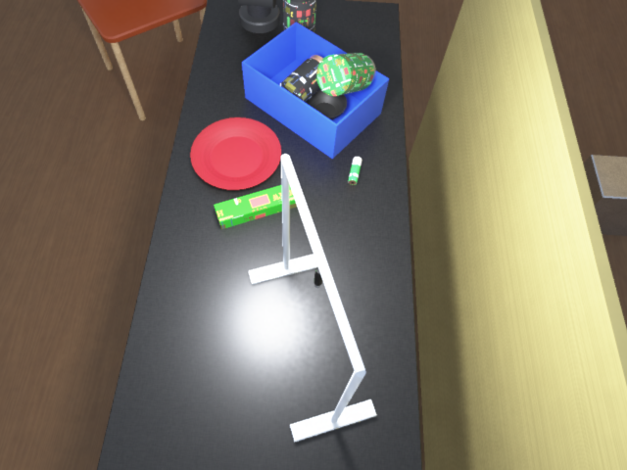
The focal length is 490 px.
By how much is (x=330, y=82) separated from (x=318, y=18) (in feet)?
1.54

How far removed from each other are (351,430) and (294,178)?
0.51 metres

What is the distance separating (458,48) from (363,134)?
53.3 cm

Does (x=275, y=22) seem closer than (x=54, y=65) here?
Yes

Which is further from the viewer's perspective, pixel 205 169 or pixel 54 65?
pixel 54 65

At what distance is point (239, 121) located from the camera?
4.067 ft

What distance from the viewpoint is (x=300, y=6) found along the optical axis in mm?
1269

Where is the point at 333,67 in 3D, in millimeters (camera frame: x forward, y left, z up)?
(1094, -44, 374)

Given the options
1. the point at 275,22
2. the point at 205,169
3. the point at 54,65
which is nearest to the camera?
the point at 205,169

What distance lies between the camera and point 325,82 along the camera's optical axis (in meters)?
1.12

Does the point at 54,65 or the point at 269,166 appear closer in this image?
the point at 269,166

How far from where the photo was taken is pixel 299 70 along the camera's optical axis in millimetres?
1204

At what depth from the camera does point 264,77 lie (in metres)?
1.18

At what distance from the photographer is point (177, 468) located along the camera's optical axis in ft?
2.87

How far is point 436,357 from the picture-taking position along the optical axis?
1.55 metres

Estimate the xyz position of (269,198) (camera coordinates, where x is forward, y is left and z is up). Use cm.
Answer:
(111.3, 9.9, 8.4)

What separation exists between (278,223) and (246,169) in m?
0.17

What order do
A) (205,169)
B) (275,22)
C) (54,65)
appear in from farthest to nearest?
(54,65) → (275,22) → (205,169)

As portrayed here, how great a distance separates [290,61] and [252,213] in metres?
0.51

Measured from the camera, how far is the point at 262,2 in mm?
1347

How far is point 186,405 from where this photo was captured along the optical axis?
3.035 ft

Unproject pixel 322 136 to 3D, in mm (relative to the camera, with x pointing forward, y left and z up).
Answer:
(1181, -22, 237)

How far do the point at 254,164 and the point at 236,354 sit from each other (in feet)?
1.53
